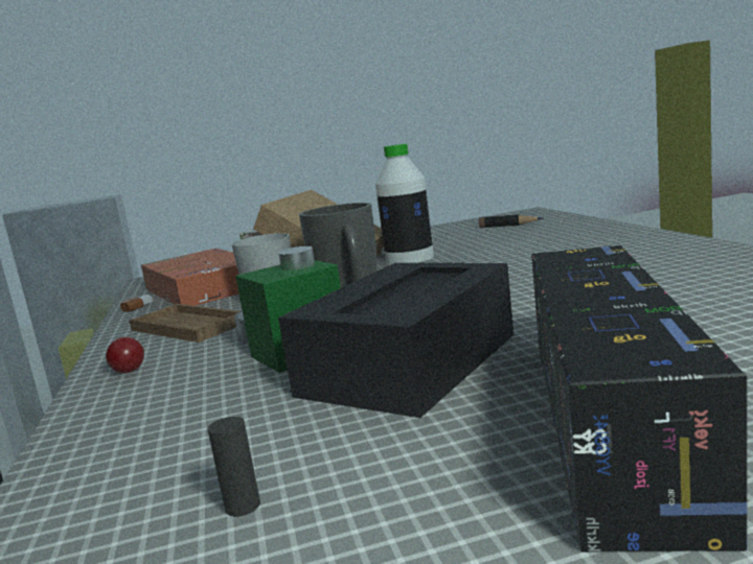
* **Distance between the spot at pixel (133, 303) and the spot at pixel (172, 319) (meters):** 0.100 metres
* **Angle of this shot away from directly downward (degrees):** 76°
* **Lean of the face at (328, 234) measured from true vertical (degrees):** 2°
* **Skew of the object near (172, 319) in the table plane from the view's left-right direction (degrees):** 39°
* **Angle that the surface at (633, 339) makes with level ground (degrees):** 0°
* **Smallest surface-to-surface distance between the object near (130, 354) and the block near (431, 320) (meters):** 0.166 metres
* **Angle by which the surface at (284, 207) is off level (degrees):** 32°
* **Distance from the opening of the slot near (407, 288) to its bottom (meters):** 0.004 metres
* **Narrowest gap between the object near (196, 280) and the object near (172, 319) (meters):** 0.018 metres
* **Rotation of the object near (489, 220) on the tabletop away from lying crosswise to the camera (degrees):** 23°
